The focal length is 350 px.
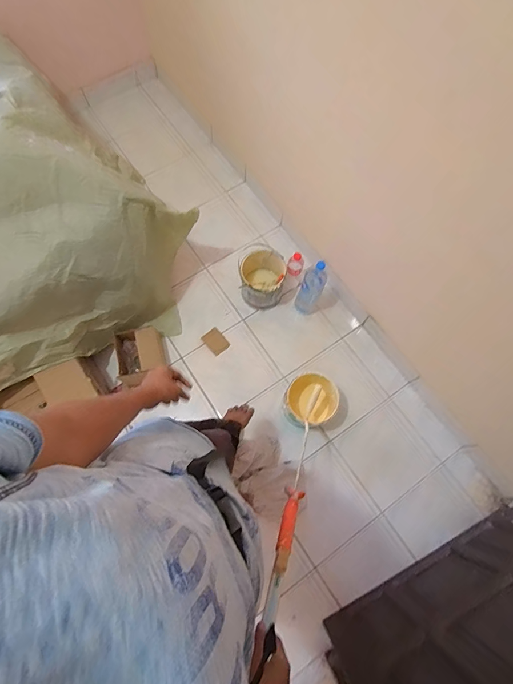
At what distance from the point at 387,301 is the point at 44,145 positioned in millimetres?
1465

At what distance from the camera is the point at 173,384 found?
64.2cm

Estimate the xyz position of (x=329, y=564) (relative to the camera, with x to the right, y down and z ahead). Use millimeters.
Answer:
(266, 812, 1282)

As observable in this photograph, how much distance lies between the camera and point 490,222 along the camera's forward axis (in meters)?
1.449

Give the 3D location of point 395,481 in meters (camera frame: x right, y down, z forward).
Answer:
(0.547, 0.549, 1.386)

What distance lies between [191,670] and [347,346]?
4.842ft

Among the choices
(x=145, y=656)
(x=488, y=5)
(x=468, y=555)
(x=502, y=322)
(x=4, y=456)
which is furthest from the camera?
(x=488, y=5)

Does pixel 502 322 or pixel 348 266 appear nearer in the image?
pixel 502 322

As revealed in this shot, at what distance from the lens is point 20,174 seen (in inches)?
37.41

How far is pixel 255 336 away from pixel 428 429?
2.643ft

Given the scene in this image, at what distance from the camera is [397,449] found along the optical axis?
56.18 inches

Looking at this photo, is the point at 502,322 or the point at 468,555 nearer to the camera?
the point at 468,555

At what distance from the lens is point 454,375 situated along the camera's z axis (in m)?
1.422

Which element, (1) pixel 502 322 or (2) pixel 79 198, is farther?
(1) pixel 502 322

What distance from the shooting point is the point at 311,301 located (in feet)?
4.599

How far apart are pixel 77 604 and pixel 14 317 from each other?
112.6 centimetres

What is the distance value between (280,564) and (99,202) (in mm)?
1037

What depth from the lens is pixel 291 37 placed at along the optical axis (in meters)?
1.884

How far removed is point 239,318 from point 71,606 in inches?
55.74

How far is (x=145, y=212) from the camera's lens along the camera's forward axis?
3.666 ft

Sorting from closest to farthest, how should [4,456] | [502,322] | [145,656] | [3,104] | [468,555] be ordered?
[145,656]
[4,456]
[3,104]
[468,555]
[502,322]

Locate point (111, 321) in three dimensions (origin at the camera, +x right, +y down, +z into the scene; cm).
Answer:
(-56.3, -8.1, 136.5)

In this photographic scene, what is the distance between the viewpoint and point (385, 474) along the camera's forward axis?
1.396 metres
